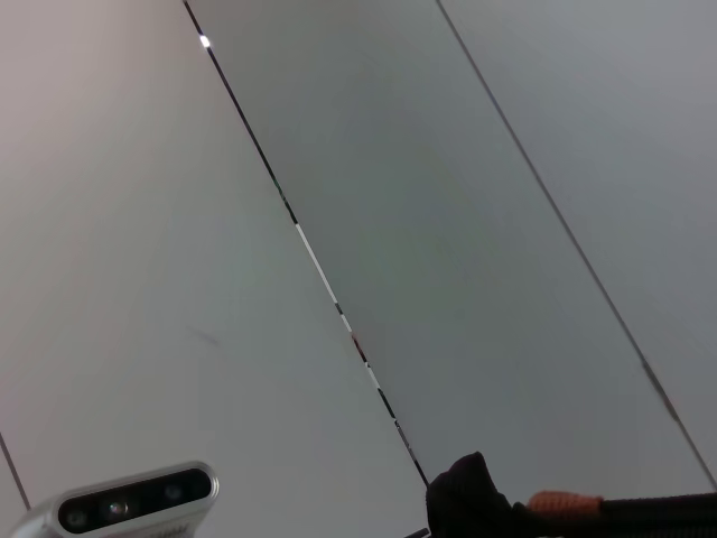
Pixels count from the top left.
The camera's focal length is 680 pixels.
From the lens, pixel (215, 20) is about 34.2 inches away.
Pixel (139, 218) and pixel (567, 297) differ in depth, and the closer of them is pixel (567, 297).
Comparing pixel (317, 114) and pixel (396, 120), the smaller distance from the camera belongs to pixel (396, 120).
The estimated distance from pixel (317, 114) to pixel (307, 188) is 4.1 inches.
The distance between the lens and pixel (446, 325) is 27.3 inches.
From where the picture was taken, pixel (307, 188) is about 32.4 inches away.
